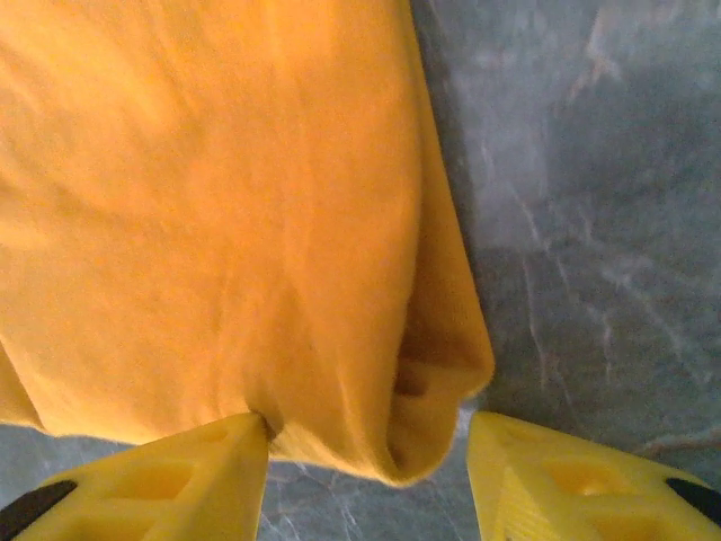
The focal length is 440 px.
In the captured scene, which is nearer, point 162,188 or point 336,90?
point 336,90

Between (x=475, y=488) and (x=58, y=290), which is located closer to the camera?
(x=475, y=488)

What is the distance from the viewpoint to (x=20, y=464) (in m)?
0.21

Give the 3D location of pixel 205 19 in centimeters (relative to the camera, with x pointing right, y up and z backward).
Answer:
(-3.4, 5.2, -9.2)

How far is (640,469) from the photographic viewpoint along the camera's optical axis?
0.07 metres

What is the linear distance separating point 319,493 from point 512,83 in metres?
0.11

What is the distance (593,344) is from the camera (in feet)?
0.26

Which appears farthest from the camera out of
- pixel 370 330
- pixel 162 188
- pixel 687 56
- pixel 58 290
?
pixel 58 290

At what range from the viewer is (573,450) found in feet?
0.24

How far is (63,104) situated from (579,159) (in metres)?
0.13

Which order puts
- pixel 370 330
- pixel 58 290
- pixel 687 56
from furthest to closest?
pixel 58 290 → pixel 370 330 → pixel 687 56

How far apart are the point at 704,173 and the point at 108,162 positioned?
0.418 feet

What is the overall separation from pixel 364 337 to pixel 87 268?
0.287 feet

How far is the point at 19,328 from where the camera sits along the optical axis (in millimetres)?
138

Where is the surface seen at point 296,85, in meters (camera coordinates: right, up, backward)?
(-0.013, 0.036, -0.086)

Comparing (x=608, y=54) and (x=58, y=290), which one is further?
(x=58, y=290)

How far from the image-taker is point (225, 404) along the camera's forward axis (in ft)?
0.35

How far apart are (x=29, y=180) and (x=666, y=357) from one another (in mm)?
161

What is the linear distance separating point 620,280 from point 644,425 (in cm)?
2.7

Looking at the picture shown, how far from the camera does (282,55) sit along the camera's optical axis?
86 mm

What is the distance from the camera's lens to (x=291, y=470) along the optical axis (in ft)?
0.41

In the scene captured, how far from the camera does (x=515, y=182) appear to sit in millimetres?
80

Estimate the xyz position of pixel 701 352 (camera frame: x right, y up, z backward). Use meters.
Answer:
(0.055, -0.014, -0.072)
